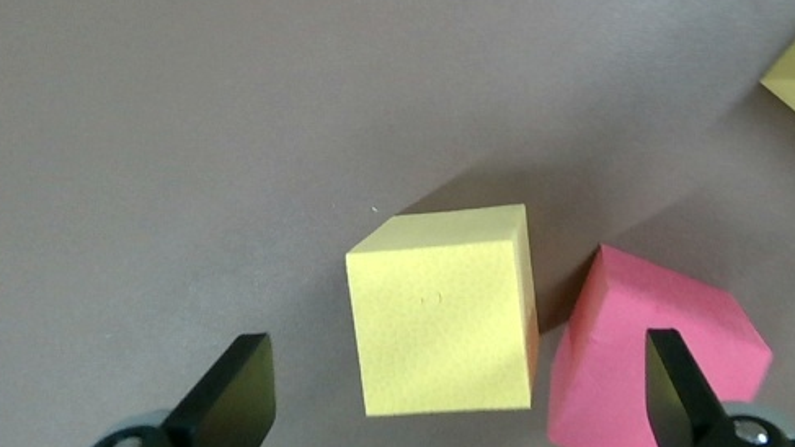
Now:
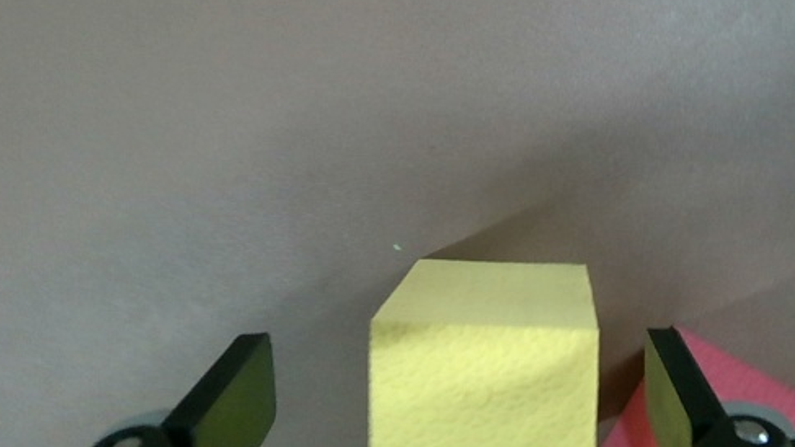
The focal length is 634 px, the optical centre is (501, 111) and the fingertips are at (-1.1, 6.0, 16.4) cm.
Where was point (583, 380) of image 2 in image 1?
[506, 279]
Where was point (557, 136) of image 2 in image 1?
[489, 104]
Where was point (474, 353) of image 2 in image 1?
[424, 269]
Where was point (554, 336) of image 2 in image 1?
[480, 248]
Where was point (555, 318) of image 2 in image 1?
[483, 236]
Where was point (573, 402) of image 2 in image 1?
[502, 296]
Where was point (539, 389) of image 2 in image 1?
[475, 289]
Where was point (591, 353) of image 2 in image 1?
[509, 257]
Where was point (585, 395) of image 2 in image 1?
[509, 290]
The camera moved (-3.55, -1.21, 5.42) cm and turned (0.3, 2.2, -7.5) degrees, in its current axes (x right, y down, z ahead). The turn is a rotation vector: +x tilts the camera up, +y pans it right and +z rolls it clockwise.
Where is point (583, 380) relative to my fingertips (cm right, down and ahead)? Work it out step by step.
In image 1: (506, 279)
Lens distortion: small
Without the rotation = (506, 279) rotated by (-0.3, -2.2, 7.5) degrees = (459, 280)
Shift in x = 459 - 583 = -124 px
Pixels from centre = 459 - 501 = -42 px
Depth = (focal length · move right - pixels from centre · move ahead) / shift = (634 · (-3.55) - (-42) · 5.42) / (-124) = (-2250.7 - (-227.64)) / (-124) = -2023.06 / (-124) = 16.3 cm
Right of the camera = (x - centre x) · depth / focal length = (583 - 501) · 16.3 / 634 = 2.1 cm
Down from the camera = (y - centre y) · depth / focal length = (380 - 111) · 16.3 / 634 = 6.9 cm
Offset = (right, down, depth) - fingertips = (2.1, 6.9, 16.3) - (-1.1, 6.0, 16.4) = (3.2, 0.9, -0.1) cm
Between the fingers? maybe
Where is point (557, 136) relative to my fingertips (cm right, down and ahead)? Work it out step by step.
In image 1: (489, 104)
Lens distortion: small
Without the rotation = (489, 104) rotated by (-0.3, -2.2, 7.5) degrees = (465, 104)
Shift in x = 465 - 557 = -92 px
Pixels from centre = 465 - 501 = -36 px
Depth = (focal length · move right - pixels from centre · move ahead) / shift = (634 · (-3.55) - (-36) · 5.42) / (-92) = (-2250.7 - (-195.12)) / (-92) = -2055.58 / (-92) = 22.3 cm
Right of the camera = (x - centre x) · depth / focal length = (557 - 501) · 22.3 / 634 = 2.0 cm
Down from the camera = (y - centre y) · depth / focal length = (136 - 111) · 22.3 / 634 = 0.9 cm
Offset = (right, down, depth) - fingertips = (2.0, 0.9, 22.3) - (-1.1, 6.0, 16.4) = (3.1, -5.1, 5.9) cm
Between the fingers? no
